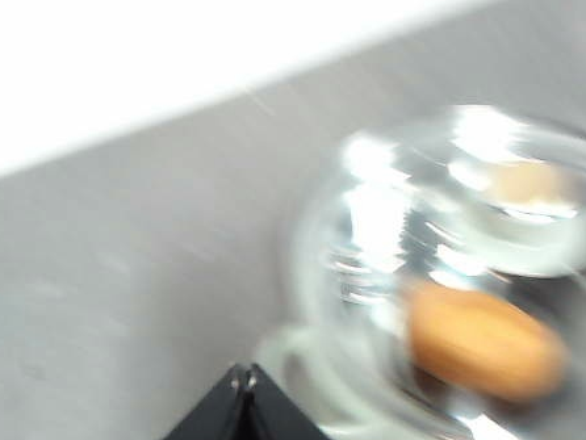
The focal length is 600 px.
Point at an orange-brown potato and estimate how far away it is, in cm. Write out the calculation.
Pixel: (484, 340)
Edge pixels: (465, 388), (497, 297)
Apparent size = √((497 − 465)² + (388 − 297)²) = 96 px
Real size ≈ 6.0 cm
Depth = focal length × real size ÷ apparent size = 600 × 6.0 ÷ 96 = 37.5 cm
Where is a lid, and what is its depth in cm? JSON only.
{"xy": [394, 210], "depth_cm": 40.2}
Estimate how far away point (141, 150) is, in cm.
67.2
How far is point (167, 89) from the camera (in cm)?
69.1
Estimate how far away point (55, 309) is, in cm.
54.8
